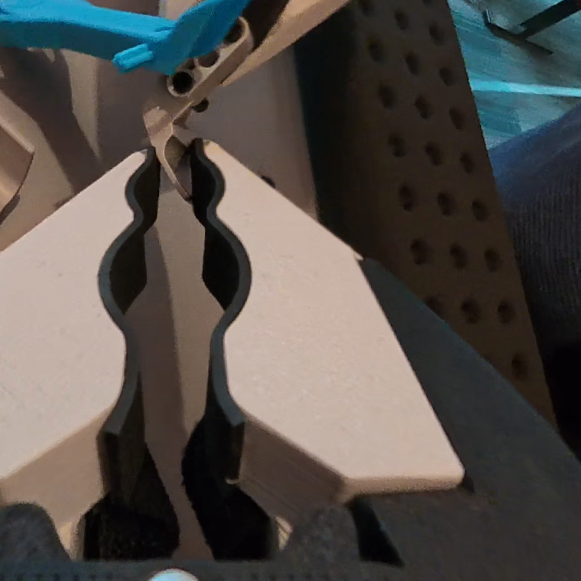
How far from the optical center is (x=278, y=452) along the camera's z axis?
71 millimetres

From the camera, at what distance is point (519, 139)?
0.35 m

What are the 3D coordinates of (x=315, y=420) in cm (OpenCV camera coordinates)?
(0.2, 1.5, 7.4)

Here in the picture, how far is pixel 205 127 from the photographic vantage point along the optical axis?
0.651 ft

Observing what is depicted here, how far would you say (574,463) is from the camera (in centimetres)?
7.6

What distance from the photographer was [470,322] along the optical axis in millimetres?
242

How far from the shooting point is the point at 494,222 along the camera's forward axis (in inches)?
10.51

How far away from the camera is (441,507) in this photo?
0.226ft

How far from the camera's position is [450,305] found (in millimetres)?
233

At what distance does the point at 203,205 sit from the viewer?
4.65 inches
